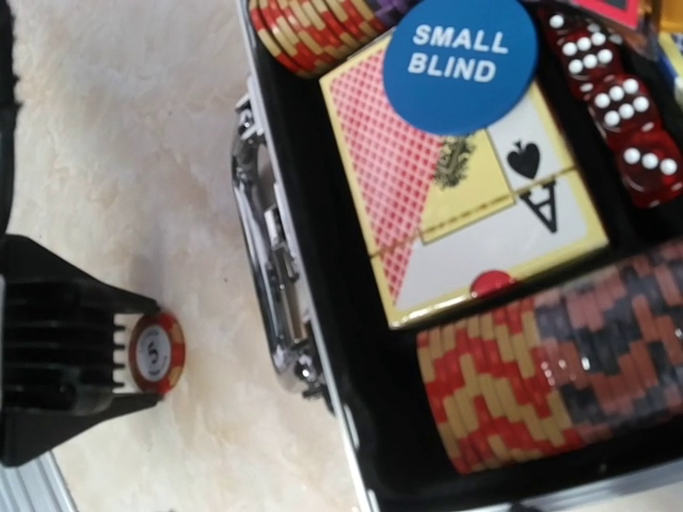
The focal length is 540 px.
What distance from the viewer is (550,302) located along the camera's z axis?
12.1 centimetres

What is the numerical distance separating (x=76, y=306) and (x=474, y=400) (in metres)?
0.149

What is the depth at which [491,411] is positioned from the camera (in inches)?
4.64

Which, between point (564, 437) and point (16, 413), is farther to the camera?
point (16, 413)

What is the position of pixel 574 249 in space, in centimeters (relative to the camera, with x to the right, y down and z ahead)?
(6.0, -0.2, 13.0)

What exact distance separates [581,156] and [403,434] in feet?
0.301

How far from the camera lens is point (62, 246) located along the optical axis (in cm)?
31.5

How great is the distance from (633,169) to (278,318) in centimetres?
13.0

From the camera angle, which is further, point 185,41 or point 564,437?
point 185,41

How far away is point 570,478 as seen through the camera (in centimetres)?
11.8

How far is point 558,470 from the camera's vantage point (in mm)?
121

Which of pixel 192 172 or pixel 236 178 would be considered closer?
pixel 236 178

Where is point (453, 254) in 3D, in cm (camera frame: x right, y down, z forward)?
(3.2, -0.1, 14.8)

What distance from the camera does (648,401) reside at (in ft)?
0.338

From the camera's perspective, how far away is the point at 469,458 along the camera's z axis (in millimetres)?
125

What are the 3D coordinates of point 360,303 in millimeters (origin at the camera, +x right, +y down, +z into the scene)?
(7, 14, 160)

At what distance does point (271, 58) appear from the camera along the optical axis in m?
0.185

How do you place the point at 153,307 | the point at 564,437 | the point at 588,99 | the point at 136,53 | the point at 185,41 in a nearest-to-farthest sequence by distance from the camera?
the point at 564,437 < the point at 588,99 < the point at 153,307 < the point at 185,41 < the point at 136,53

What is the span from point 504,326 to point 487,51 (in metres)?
0.078

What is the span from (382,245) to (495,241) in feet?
0.114

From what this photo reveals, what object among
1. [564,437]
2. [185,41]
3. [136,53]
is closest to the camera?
[564,437]

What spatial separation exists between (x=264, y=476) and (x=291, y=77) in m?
0.151

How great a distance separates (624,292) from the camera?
0.355 ft
